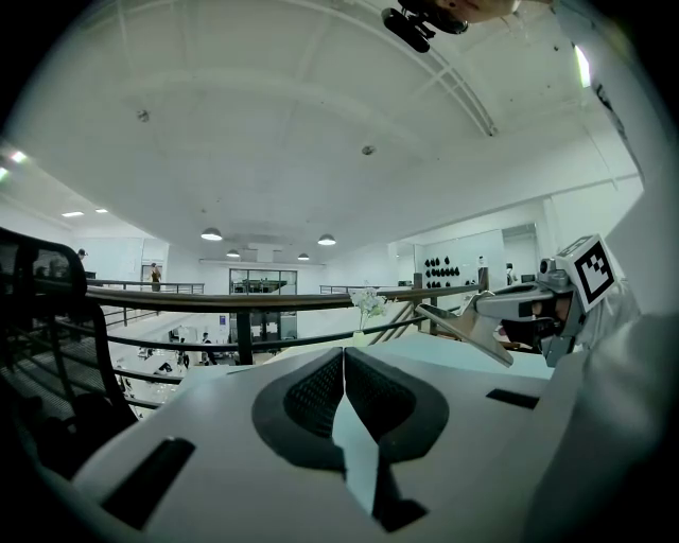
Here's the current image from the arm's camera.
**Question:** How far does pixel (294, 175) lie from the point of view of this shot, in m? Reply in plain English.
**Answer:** I'd estimate 3.04 m.

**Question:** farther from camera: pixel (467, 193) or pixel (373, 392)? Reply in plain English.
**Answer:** That's pixel (467, 193).

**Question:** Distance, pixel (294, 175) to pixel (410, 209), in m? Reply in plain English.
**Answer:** 2.68 m or so.

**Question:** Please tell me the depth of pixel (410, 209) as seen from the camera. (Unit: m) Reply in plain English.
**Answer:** It's roughly 3.43 m from the lens.

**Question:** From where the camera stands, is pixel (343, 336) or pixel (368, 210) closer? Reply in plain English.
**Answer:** Pixel (343, 336) is closest.

